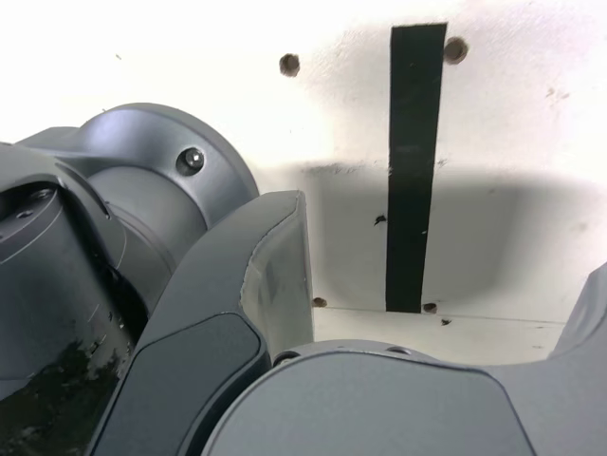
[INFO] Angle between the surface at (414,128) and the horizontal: 0°
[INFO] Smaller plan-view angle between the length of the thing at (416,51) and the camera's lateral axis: 84°
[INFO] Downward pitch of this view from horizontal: 54°
